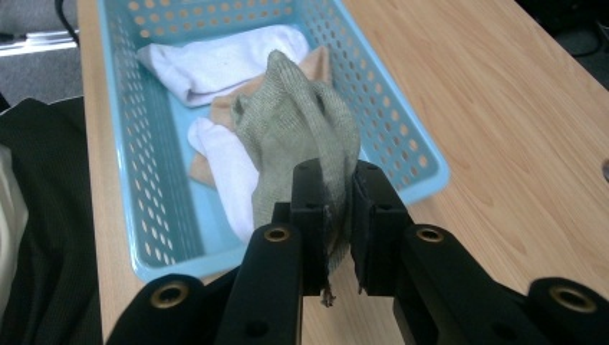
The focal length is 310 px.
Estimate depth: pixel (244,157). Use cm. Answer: I'd estimate 27.0 cm.
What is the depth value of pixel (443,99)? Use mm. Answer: The camera is 363 mm from pixel (443,99).
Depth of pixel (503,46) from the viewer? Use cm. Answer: Maybe 42.7 cm.
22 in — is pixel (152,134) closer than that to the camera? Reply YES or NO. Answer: YES.
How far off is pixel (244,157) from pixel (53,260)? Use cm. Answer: 18.6 cm
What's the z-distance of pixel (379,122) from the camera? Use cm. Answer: 27.7 cm.
